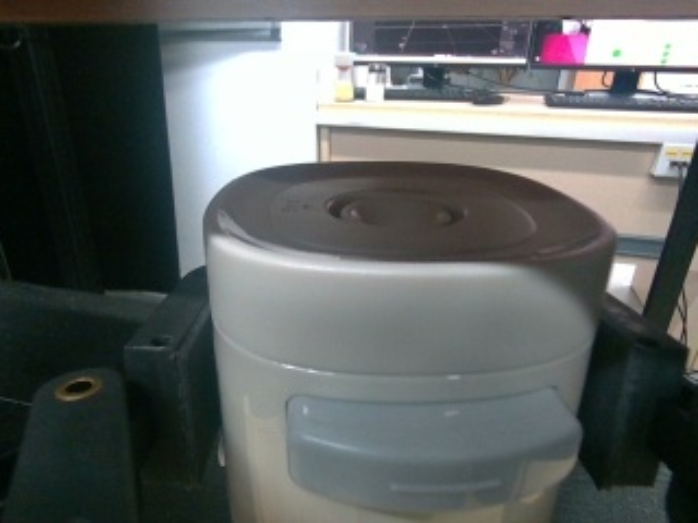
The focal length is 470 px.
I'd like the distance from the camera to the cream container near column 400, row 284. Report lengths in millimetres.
Roughly 61 mm.

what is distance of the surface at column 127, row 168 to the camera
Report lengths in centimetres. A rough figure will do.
Roughly 140 cm.

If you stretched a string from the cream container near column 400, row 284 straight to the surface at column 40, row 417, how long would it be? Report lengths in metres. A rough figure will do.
I'd say 0.05 m.

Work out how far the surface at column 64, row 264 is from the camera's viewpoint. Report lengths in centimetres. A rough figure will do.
Depth: 140 cm.

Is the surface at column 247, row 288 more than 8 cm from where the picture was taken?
no

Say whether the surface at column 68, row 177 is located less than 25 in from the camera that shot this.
no

